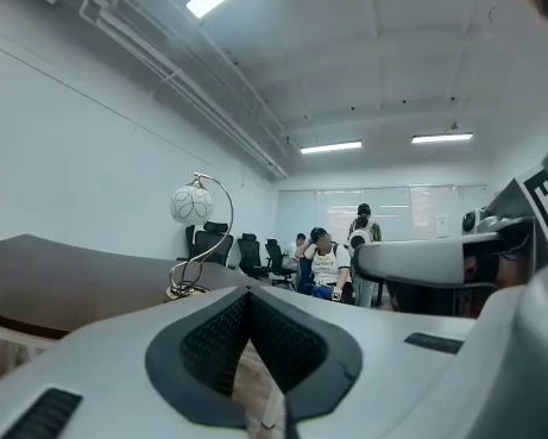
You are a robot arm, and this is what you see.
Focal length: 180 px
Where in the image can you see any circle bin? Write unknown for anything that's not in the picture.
unknown

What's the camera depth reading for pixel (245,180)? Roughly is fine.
3.7 meters

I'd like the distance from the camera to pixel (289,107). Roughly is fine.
3.2 meters

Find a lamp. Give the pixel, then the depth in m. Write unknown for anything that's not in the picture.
(191,204), 0.4 meters

